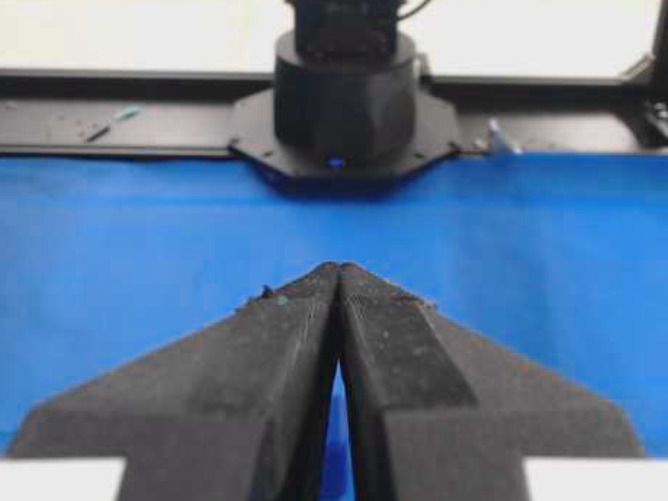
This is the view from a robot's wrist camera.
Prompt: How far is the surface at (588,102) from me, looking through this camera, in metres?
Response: 0.935 metres

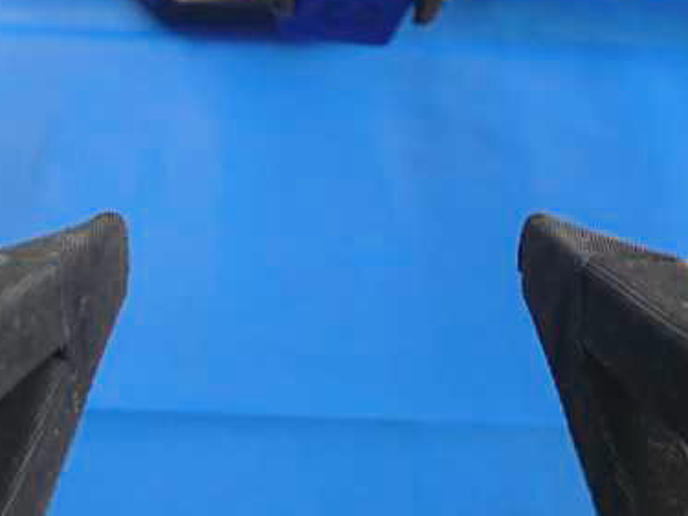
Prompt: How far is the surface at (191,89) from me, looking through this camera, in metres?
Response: 0.636 metres

